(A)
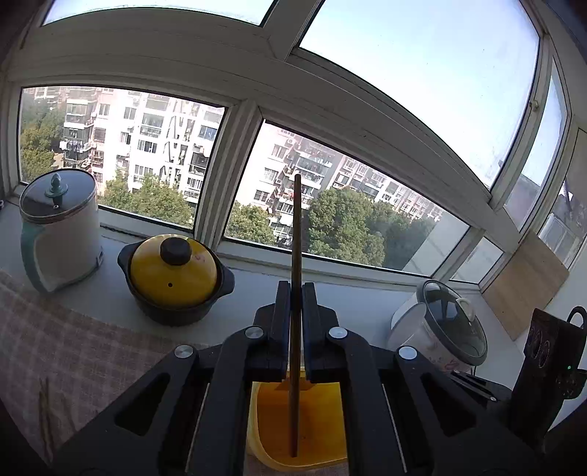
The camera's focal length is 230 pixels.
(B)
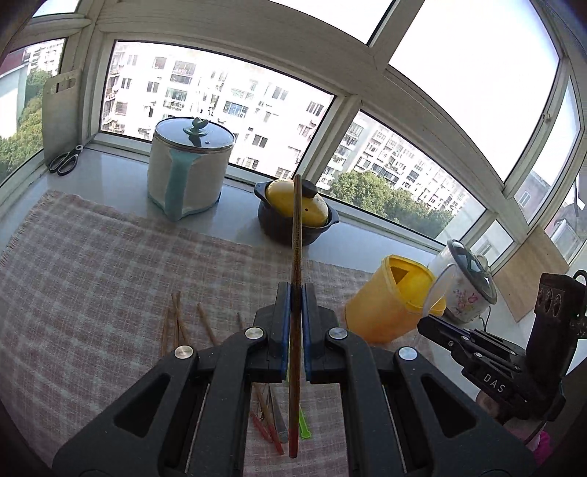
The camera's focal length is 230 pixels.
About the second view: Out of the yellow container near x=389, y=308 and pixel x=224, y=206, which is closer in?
yellow container near x=389, y=308
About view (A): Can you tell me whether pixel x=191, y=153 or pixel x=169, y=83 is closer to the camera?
pixel x=169, y=83
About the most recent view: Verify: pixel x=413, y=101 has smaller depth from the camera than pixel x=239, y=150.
Yep.
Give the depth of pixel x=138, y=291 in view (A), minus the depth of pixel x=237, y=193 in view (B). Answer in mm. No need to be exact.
-293
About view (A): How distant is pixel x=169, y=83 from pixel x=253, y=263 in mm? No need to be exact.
422
